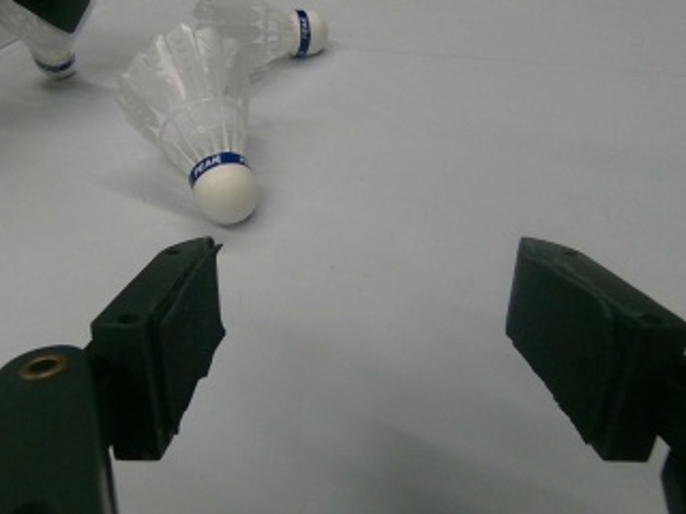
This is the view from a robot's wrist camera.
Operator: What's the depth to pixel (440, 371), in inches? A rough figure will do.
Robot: About 6 inches
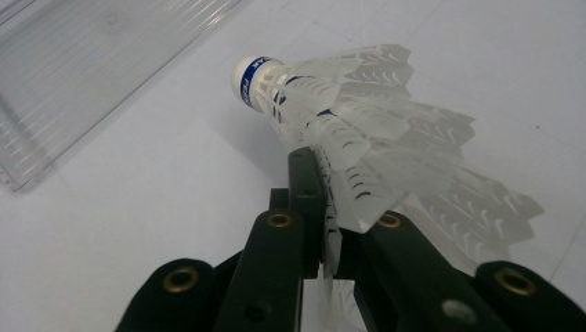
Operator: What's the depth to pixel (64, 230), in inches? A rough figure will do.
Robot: About 7 inches
